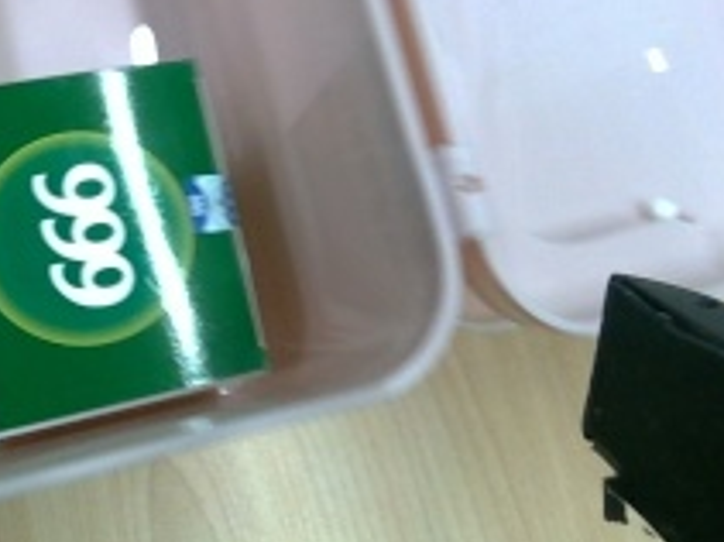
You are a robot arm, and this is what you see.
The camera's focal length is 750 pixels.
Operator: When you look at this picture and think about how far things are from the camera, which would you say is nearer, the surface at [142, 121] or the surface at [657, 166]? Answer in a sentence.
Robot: The nearer one is the surface at [142, 121].
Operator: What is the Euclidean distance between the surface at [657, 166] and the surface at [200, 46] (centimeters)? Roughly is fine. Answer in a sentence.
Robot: My estimate is 16 cm.
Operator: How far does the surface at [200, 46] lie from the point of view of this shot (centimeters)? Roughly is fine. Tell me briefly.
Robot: Around 27 cm.
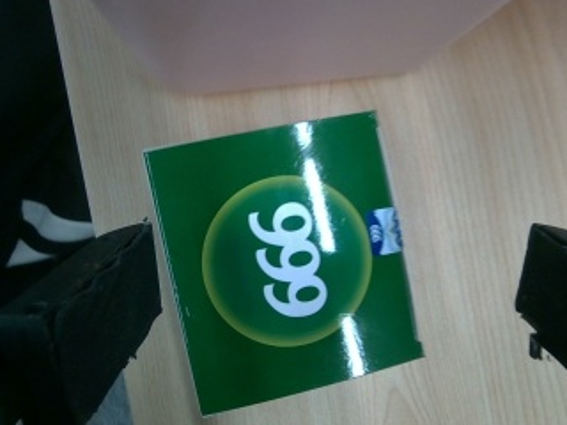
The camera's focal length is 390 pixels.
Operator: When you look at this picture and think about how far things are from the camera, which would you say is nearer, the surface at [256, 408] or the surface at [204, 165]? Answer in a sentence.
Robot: The nearer one is the surface at [204, 165].
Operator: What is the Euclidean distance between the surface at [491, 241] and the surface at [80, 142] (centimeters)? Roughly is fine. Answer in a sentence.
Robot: My estimate is 22 cm.
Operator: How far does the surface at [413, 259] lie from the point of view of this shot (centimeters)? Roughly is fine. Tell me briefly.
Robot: Around 21 cm.
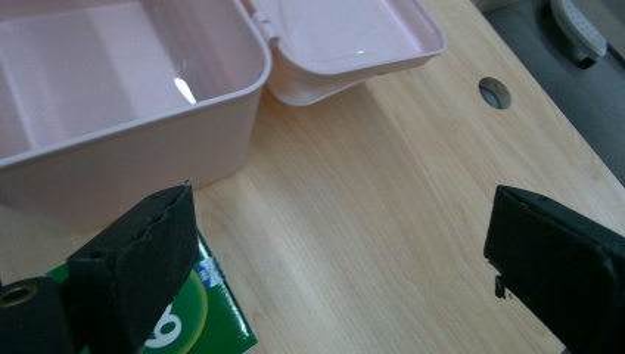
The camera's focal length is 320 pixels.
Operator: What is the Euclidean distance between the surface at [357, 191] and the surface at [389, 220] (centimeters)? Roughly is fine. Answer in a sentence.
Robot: My estimate is 4 cm.
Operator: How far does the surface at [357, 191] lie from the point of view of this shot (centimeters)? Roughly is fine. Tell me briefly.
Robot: Around 31 cm.
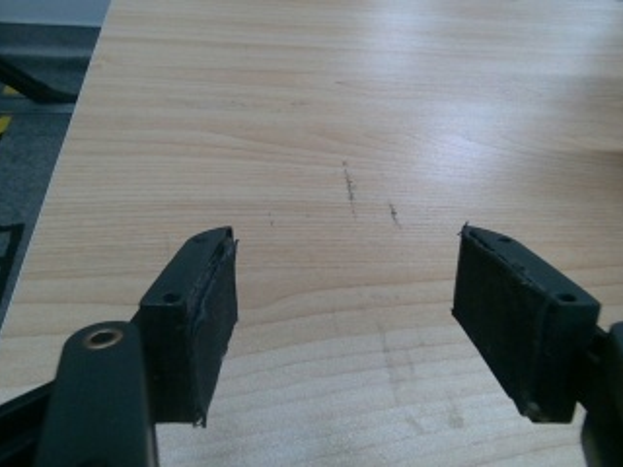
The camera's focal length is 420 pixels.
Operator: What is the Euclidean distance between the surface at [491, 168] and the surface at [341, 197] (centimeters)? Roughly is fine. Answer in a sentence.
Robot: My estimate is 10 cm.
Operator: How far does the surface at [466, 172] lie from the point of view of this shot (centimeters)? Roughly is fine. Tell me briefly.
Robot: Around 25 cm.
